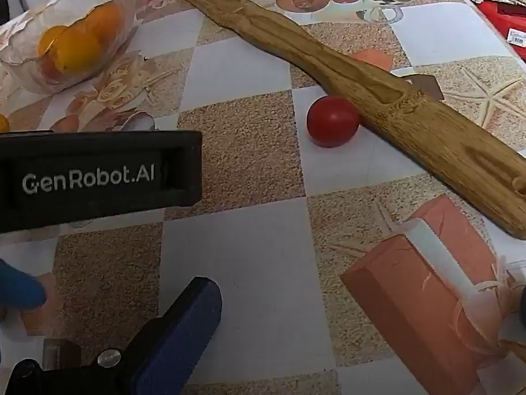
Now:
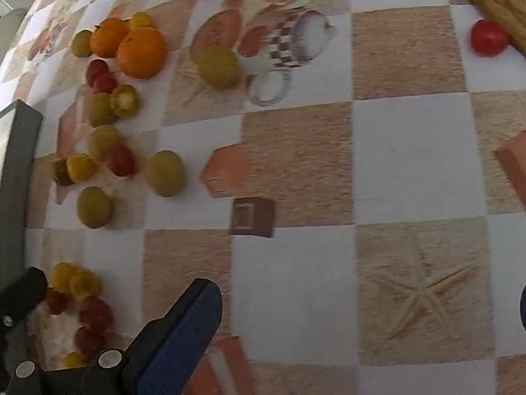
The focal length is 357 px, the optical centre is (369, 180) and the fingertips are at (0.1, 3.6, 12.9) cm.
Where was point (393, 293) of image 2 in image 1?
out of view
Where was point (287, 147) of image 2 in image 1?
[94, 280]
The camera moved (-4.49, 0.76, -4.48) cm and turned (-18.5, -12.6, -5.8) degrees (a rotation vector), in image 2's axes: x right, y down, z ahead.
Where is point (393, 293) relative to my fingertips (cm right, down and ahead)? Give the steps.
In image 1: out of view, so can't triangulate
Depth by eye ≈ 15.4 cm
Right of the camera = (x − centre x) × depth ÷ focal length = (393 − 369) × 15.4 ÷ 357 = 1.0 cm
Down from the camera = (y − centre y) × depth ÷ focal length = (293 − 180) × 15.4 ÷ 357 = 4.9 cm
From the fingertips = (right, down, depth) − fingertips = (1.0, 4.9, 15.4) − (0.1, 3.6, 12.9) = (0.9, 1.3, 2.5) cm
Between the fingers? no
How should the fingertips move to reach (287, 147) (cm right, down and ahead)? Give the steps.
In image 1: (94, 280)
Lens distortion: too large to triangulate
Depth by eye ≈ 18.3 cm
Right of the camera = (x − centre x) × depth ÷ focal length = (287 − 369) × 18.3 ÷ 357 = -4.2 cm
Down from the camera = (y − centre y) × depth ÷ focal length = (147 − 180) × 18.3 ÷ 357 = -1.7 cm
From the fingertips = (right, down, depth) − fingertips = (-4.2, -1.7, 18.3) − (0.1, 3.6, 12.9) = (-4.3, -5.3, 5.4) cm
Between the fingers? no
